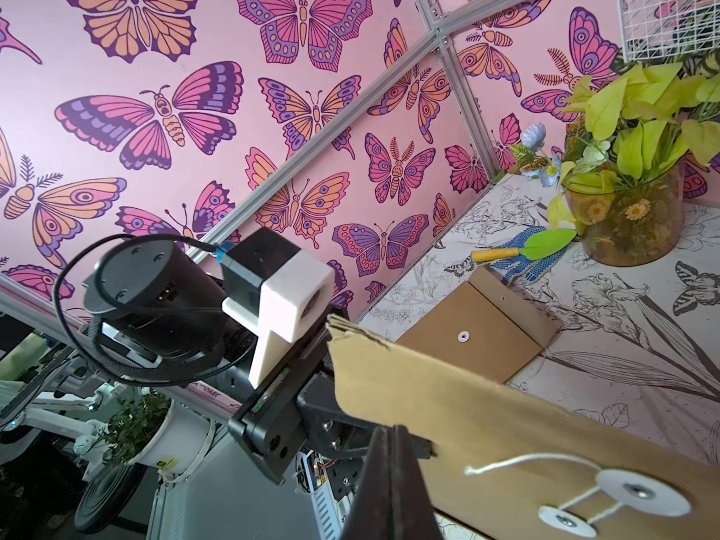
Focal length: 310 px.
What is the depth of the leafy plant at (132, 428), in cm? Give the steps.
Actual span ≈ 11.5 cm
Opposite edges: (111, 418), (152, 438)
Span in the image = √((152 − 111)² + (438 − 418)²) = 46 px
Distance from the camera = focal length × actual span ÷ span in the image = 310 × 11.5 ÷ 46 = 77.5 cm
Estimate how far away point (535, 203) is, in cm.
76.1
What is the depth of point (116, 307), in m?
0.17
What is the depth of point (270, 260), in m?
0.14
